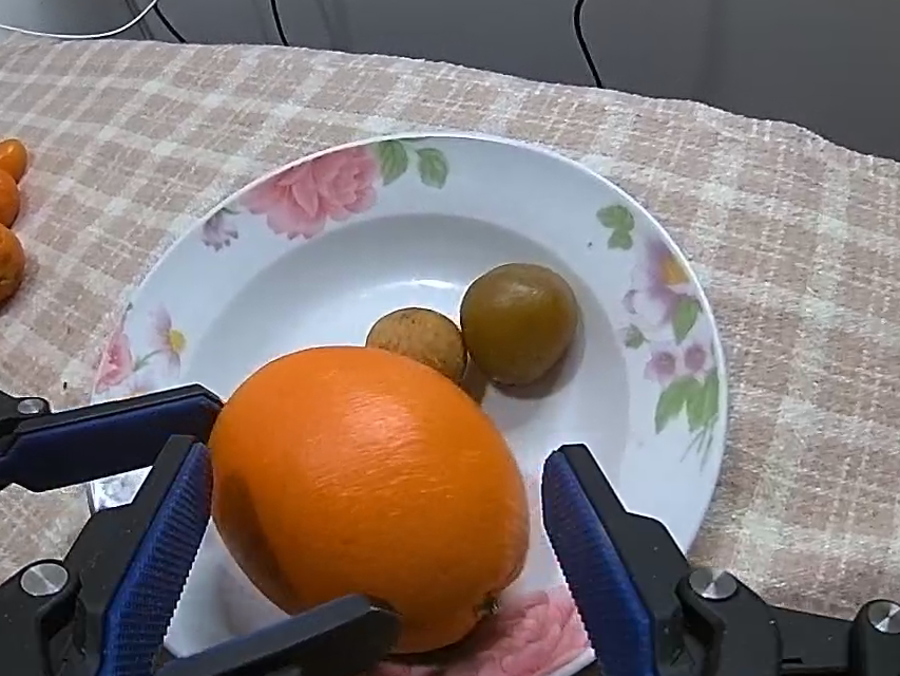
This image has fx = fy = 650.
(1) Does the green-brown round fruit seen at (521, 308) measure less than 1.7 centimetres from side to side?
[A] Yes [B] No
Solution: B
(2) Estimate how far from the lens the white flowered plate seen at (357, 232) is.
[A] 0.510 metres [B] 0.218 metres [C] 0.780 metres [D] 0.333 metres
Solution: B
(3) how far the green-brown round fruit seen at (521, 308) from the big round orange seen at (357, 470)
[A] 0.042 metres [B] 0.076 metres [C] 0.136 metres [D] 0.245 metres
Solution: B
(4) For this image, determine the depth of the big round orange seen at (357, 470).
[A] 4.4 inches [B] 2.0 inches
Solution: A
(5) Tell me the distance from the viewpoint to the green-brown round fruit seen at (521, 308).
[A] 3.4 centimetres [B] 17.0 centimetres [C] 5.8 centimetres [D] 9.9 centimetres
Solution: B
